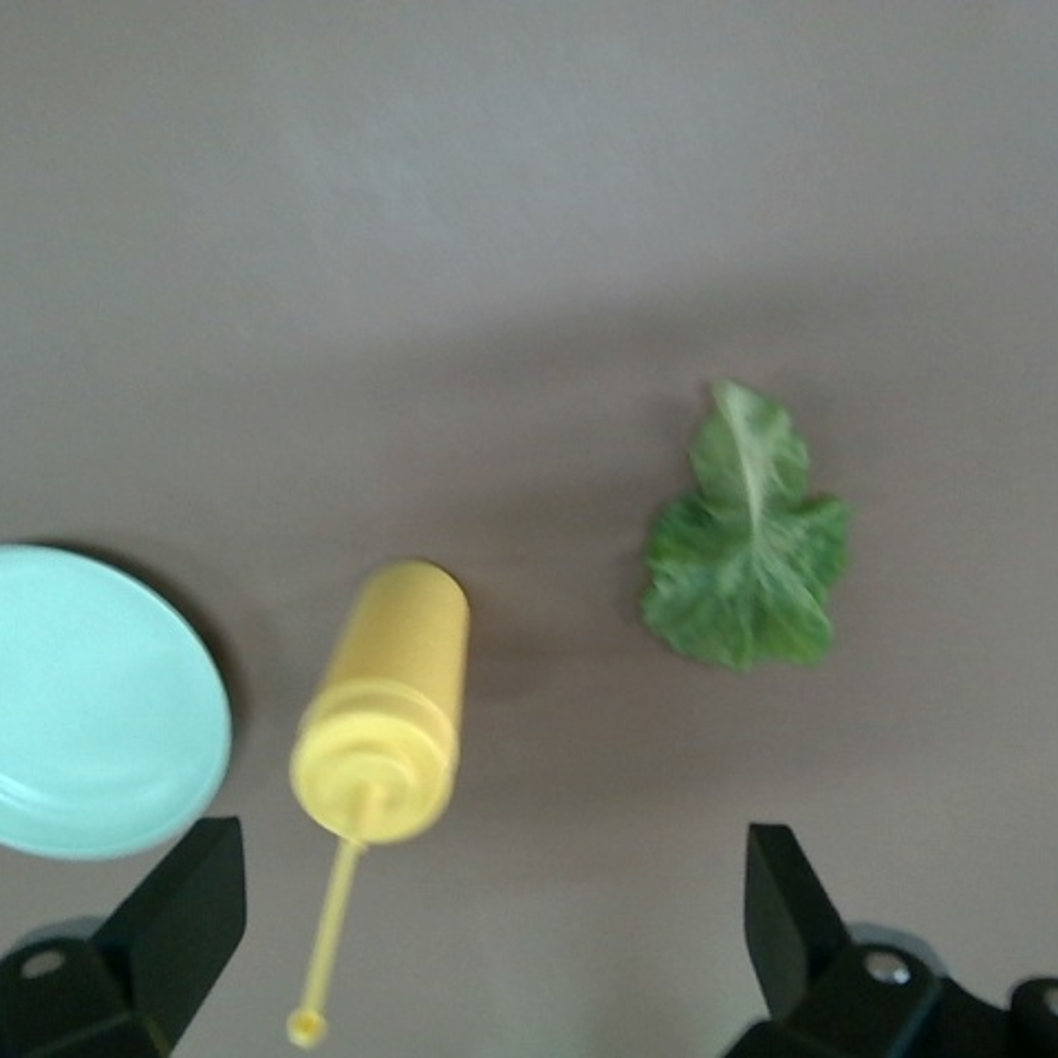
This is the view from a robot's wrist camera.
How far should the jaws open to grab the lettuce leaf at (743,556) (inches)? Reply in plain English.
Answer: Around 4.2 in, I'd say.
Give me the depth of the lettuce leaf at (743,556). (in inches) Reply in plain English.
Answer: The depth is 18.5 in.
